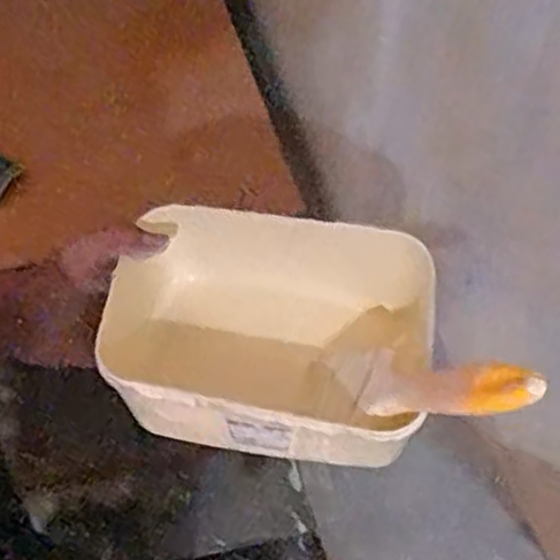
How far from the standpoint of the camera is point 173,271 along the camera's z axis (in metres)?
0.558

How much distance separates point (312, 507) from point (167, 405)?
103.2 cm

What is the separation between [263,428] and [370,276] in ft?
0.432

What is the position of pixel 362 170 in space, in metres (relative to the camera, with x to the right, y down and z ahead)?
(0.102, -0.134, 1.004)

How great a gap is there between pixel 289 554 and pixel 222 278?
0.956 meters

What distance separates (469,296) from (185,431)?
10.25 inches

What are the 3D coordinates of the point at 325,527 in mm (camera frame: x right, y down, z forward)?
(81, 435, 1414)

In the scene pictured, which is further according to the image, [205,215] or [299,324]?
[299,324]

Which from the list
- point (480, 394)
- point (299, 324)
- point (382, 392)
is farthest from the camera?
point (299, 324)

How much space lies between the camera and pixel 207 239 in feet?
1.763

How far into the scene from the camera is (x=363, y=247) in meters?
0.511

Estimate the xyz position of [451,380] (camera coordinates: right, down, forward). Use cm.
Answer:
(8.8, 5.1, 41.3)

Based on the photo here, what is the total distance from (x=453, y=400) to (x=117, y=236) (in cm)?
22.9

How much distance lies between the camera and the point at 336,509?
142.4cm

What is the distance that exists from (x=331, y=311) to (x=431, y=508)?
94.5 cm

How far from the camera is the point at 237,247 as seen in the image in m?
0.538

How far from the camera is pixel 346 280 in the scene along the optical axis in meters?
0.542

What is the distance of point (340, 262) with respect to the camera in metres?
0.530

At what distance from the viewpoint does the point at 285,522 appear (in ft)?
4.658

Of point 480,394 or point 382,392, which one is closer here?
point 480,394

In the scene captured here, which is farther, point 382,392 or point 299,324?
point 299,324

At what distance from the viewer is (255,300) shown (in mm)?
575

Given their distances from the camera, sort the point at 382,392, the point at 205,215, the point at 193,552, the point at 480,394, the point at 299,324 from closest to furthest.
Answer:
the point at 480,394
the point at 382,392
the point at 205,215
the point at 299,324
the point at 193,552
